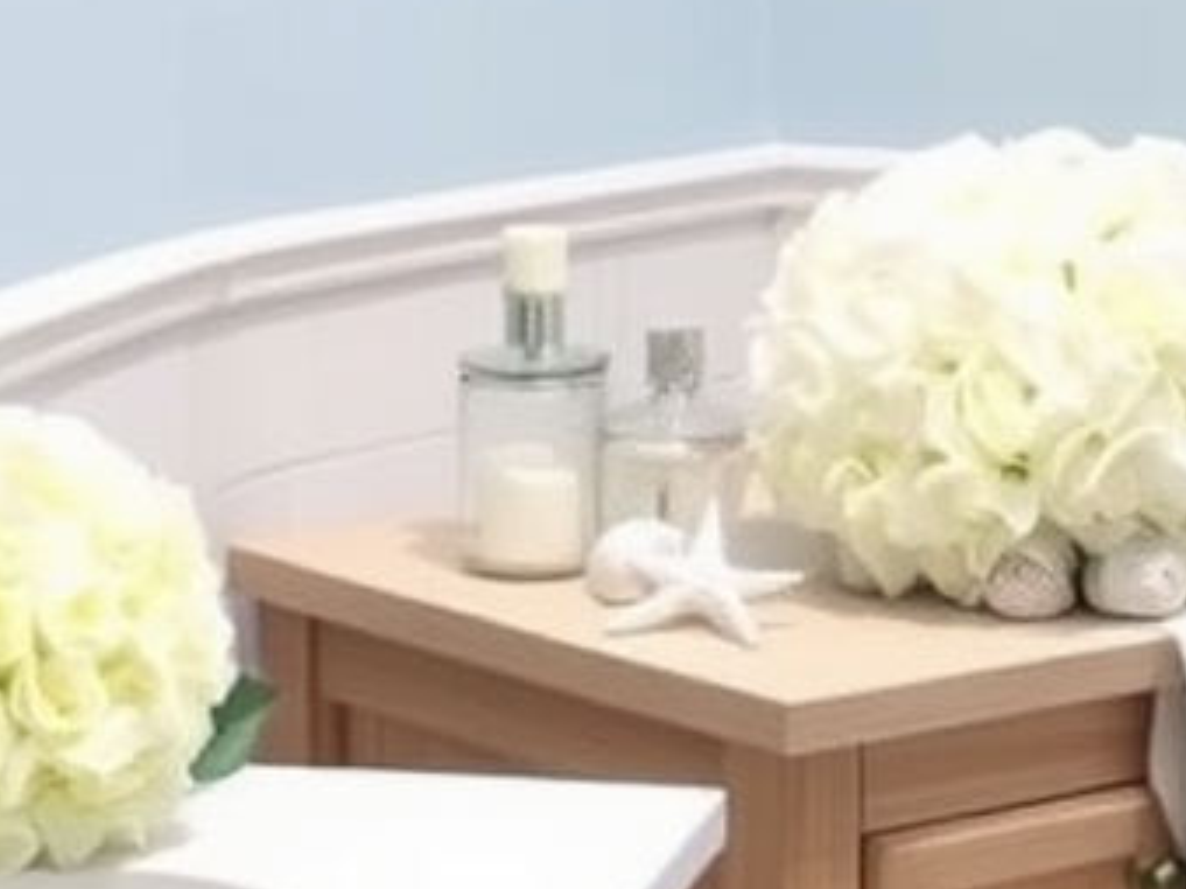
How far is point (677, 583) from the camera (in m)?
2.309
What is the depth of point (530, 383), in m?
2.410
